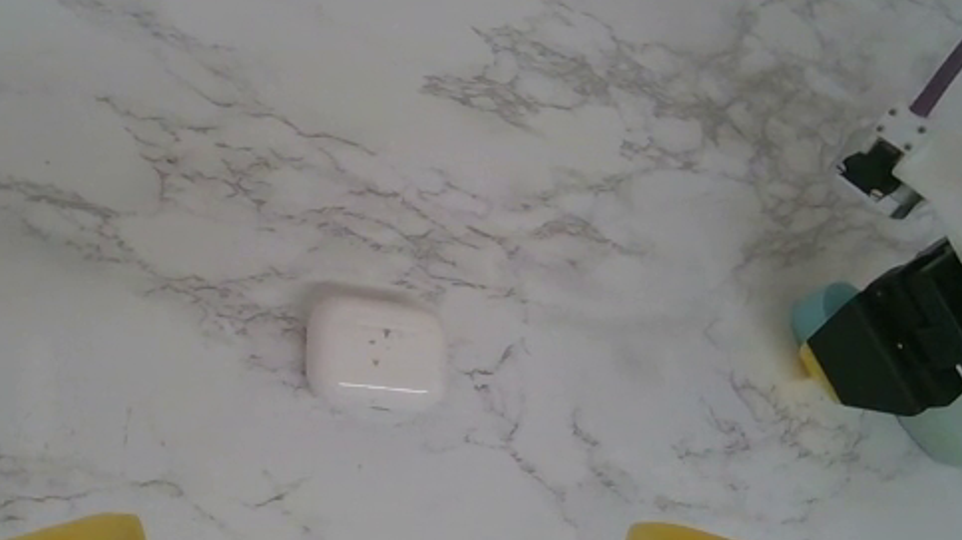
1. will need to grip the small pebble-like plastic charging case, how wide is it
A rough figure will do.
0.06 m.
